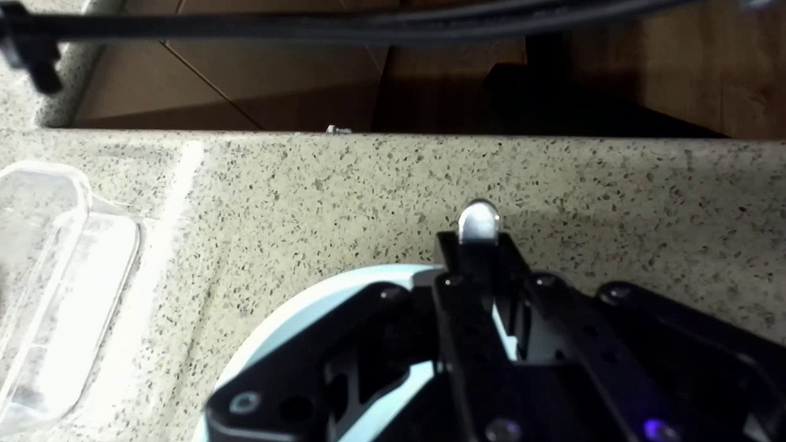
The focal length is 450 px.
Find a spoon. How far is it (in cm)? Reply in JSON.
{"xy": [479, 223], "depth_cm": 15.7}
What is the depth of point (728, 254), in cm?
22.6
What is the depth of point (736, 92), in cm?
105.6
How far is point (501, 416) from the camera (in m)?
0.071
